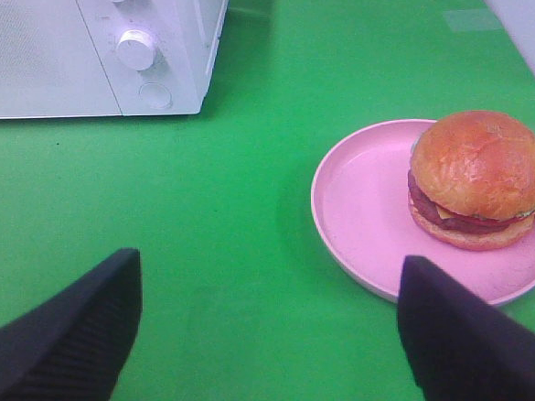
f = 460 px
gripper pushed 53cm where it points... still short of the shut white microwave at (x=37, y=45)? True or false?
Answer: False
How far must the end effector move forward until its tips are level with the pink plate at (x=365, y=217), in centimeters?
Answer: Roughly 27.0cm
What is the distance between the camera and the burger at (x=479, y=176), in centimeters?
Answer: Roughly 32.8cm
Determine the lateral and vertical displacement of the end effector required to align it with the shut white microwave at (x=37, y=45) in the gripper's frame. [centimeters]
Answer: Left 23.1cm, up 1.9cm
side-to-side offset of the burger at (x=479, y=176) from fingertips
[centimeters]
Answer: Right 15.0cm
